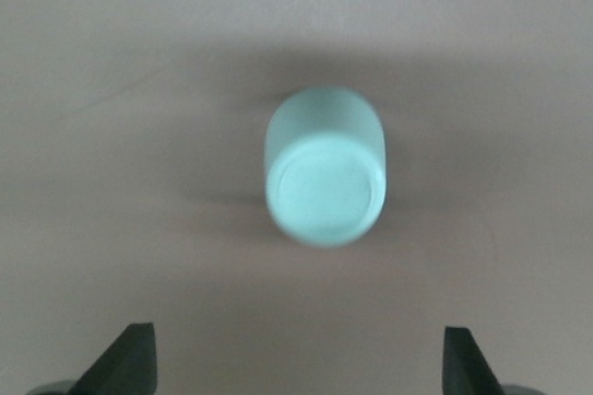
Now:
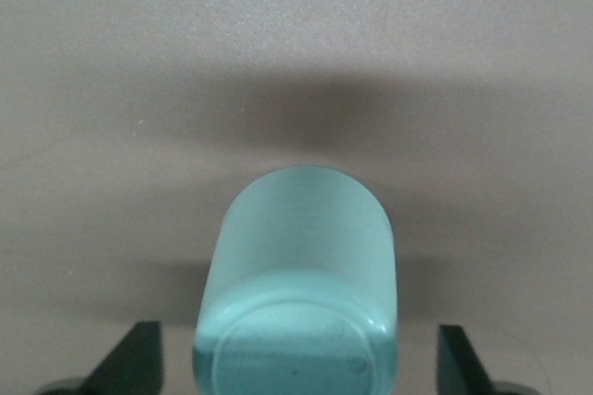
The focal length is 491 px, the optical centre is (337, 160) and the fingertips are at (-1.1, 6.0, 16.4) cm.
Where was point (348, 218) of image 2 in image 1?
[354, 111]
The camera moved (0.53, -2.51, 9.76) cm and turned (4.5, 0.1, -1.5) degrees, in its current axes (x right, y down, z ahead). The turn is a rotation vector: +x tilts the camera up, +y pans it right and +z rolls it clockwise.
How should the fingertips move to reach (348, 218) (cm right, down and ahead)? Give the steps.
Match in image 1: (354, 111)
Lens distortion: small
Corrected for the turn = (354, 111) rotated by (-4.5, -0.1, 1.5) degrees = (354, 150)
Shift in y = 150 - 218 = -68 px
Pixels from centre = 150 - 160 = -10 px
Depth = (focal length * move down - pixels from centre * move ahead) / shift = (491 * (-2.51) - (-10) * 9.76) / (-68) = (-1232.41 - (-97.6)) / (-68) = -1134.81 / (-68) = 16.7 cm
Right of the camera = (x - centre x) * depth / focal length = (348 - 337) * 16.7 / 491 = 0.4 cm
Down from the camera = (y - centre y) * depth / focal length = (218 - 160) * 16.7 / 491 = 2.0 cm
Offset = (right, down, depth) - fingertips = (0.4, 2.0, 16.7) - (-1.1, 6.0, 16.4) = (1.5, -4.0, 0.3) cm
Would closing now pinch that exact spot? no
